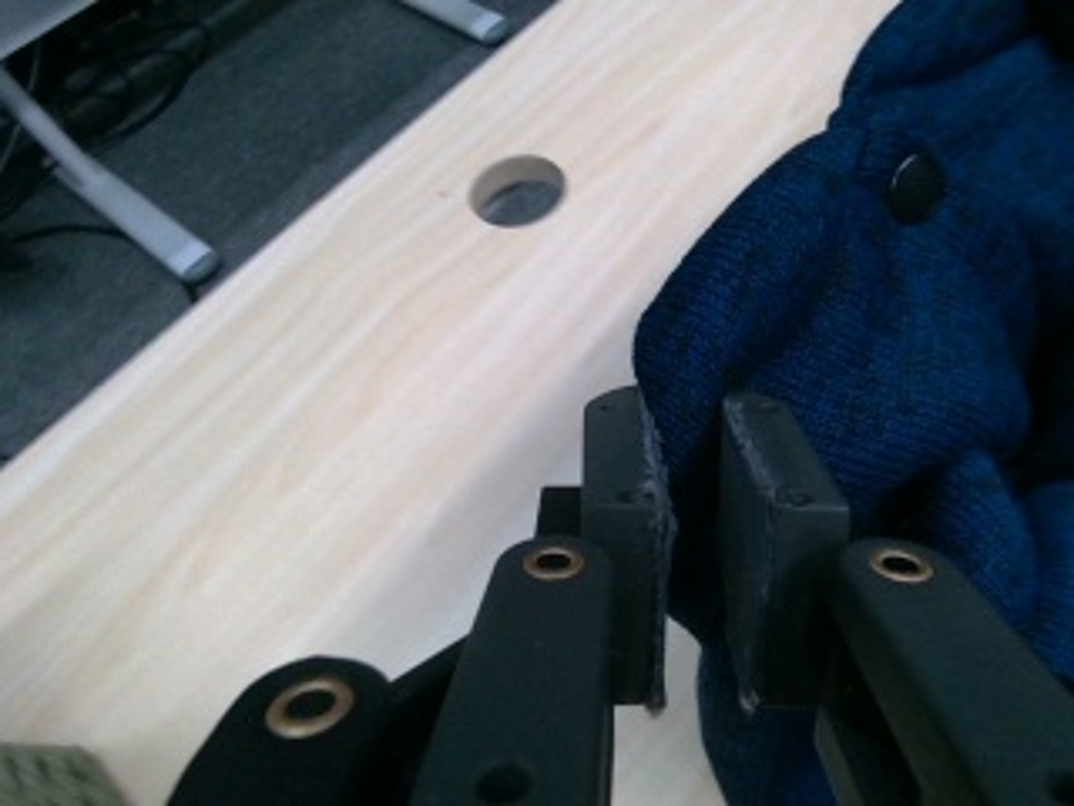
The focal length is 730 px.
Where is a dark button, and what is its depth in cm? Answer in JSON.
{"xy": [917, 186], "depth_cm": 13.0}
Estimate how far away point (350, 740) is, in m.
0.054
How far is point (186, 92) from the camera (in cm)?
175.8
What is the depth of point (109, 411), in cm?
33.2
